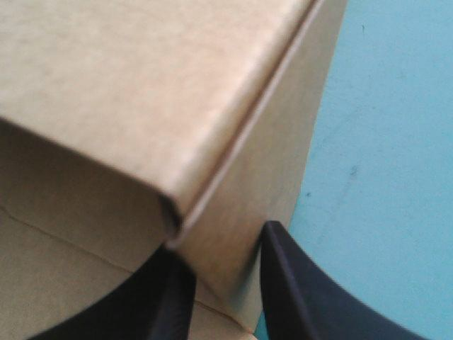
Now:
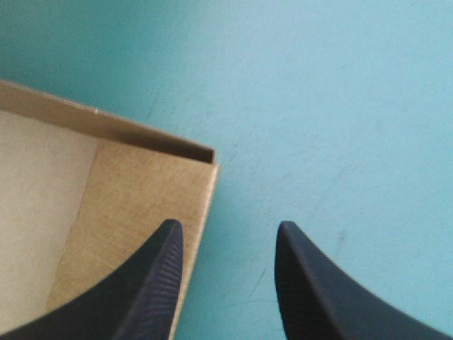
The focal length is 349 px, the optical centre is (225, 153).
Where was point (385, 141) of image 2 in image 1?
[413, 84]
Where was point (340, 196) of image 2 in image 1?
[354, 132]
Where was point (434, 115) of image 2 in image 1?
out of view
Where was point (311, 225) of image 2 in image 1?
[316, 156]
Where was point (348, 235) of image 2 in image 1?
[360, 173]
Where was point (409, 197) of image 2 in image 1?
[442, 143]
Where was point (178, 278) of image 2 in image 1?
on the gripper
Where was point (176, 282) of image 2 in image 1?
on the gripper
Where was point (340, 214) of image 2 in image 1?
[353, 149]
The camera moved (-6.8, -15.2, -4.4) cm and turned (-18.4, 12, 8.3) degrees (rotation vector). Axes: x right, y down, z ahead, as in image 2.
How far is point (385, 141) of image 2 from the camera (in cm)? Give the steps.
In image 1: (413, 84)
Lens distortion: small
With the camera's turn undone = (413, 84) rotated by (18.4, -12, -8.3) degrees = (324, -57)
Parallax in y = -57 - 141 = -198 px
Pixels from centre = -57 - 153 = -210 px
Depth = (focal length * move down - pixels from centre * move ahead) / parallax = (349 * (-15.2) - (-210) * (-4.4)) / (-198) = (-5304.8 - 924) / (-198) = -6228.8 / (-198) = 31.5 cm
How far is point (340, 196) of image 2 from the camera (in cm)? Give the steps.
In image 1: (354, 132)
Lens distortion: small
With the camera's turn undone = (354, 132) rotated by (18.4, -12, -8.3) degrees = (270, 3)
Parallax in y = 3 - 196 = -193 px
Pixels from centre = 3 - 153 = -150 px
Depth = (focal length * move down - pixels from centre * move ahead) / parallax = (349 * (-15.2) - (-150) * (-4.4)) / (-193) = (-5304.8 - 660) / (-193) = -5964.8 / (-193) = 30.9 cm
